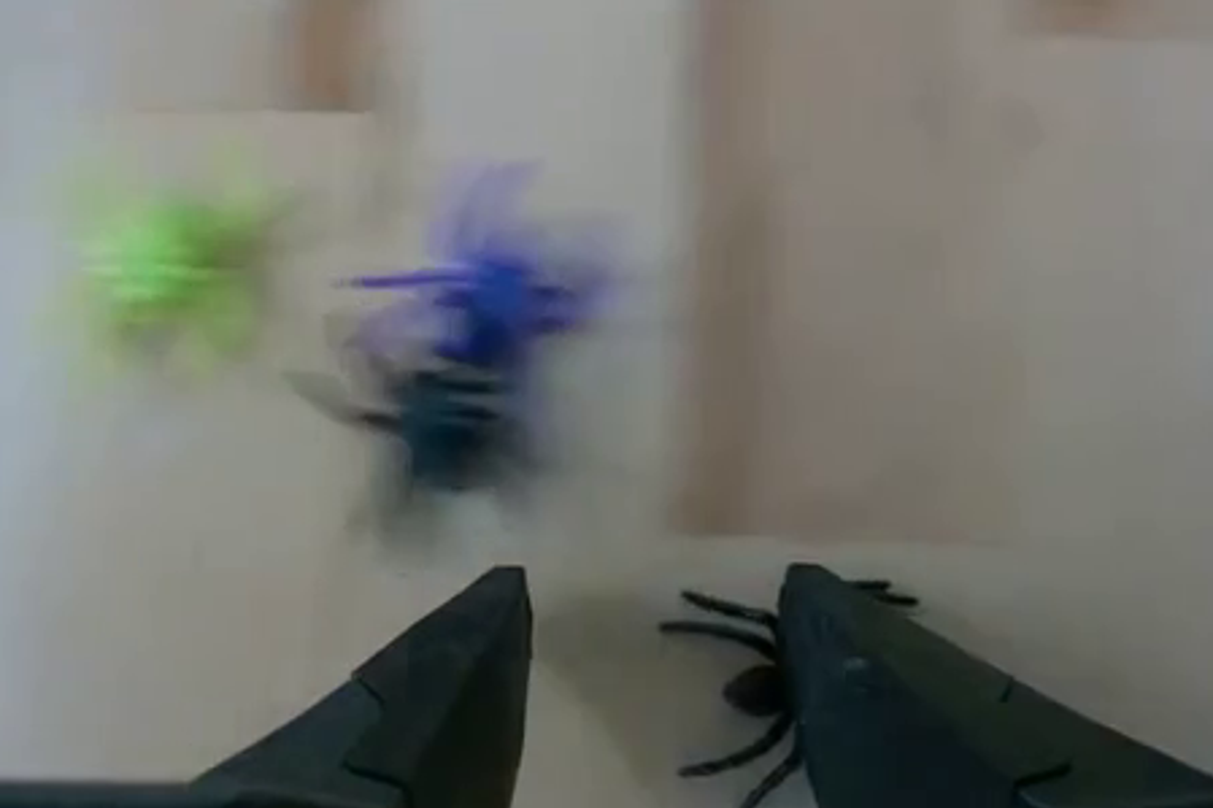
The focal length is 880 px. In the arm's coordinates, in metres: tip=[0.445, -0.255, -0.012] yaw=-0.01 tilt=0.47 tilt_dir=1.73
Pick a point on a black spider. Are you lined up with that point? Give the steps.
Black spider: at (757, 695)
Where the gripper would land: (667, 613)
Error right in the image ≈ 0.010 m
Error up in the image ≈ -0.009 m
Image right, in the arm's axes = (cos(yaw), sin(yaw)) = (cos(-0.01), sin(-0.01)) = (1.000, -0.010)
Image up, in the arm's axes = (-sin(yaw), cos(yaw)) = (0.010, 1.000)
Move = error right × image right + error up × image up = 0.010 × (1.000, -0.010) + (-0.009) × (0.010, 1.000) = (0.010, -0.009) m
Target = tip + move = (0.445, -0.255) + (0.010, -0.009) = (0.455, -0.264) m
Distance to move = √(0.010² + (-0.009)²) = 0.013 m
Lined up (within 0.02 m)? 0.013 < 0.02, so yes
